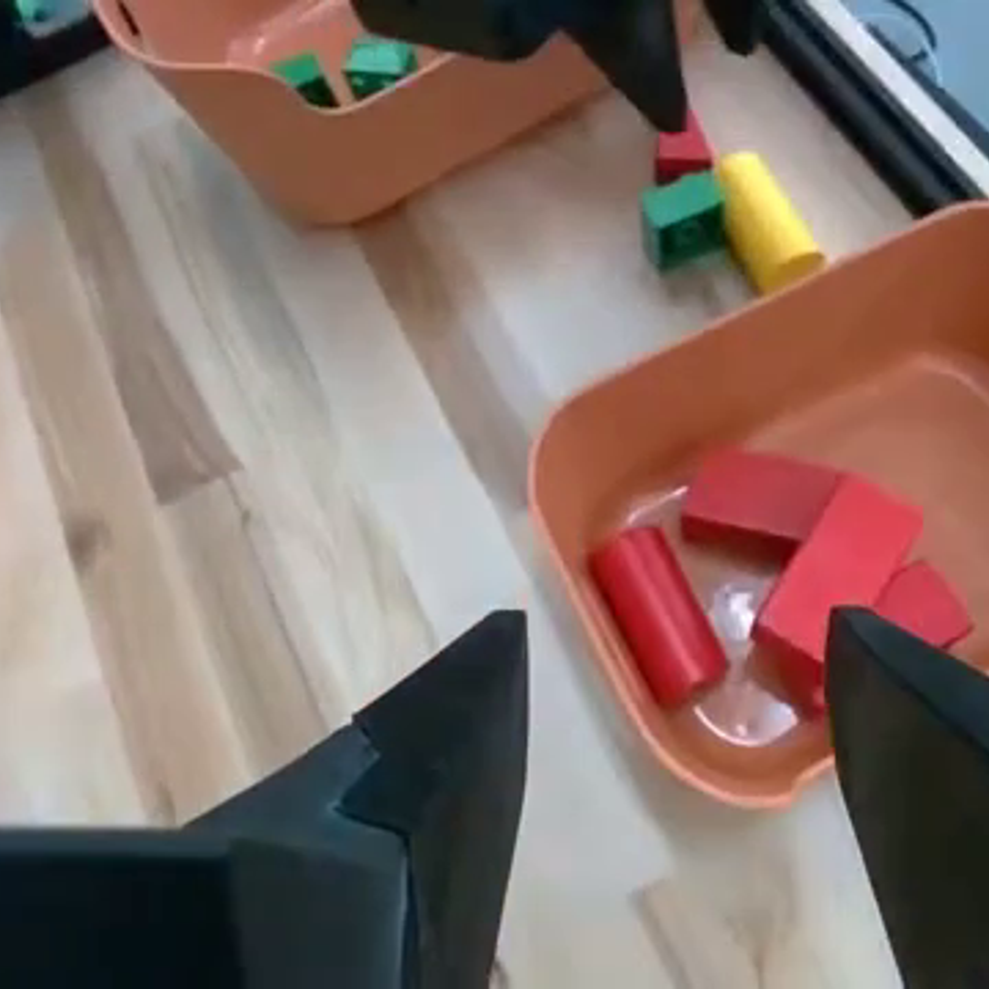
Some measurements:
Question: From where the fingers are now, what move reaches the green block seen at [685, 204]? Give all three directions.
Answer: right: 3 centimetres, up: 4 centimetres and forward: 30 centimetres

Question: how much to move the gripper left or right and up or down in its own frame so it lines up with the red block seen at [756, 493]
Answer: right: 5 centimetres and down: 6 centimetres

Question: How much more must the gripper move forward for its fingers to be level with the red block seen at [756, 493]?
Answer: 21 centimetres

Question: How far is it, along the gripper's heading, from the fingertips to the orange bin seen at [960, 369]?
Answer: 26 centimetres

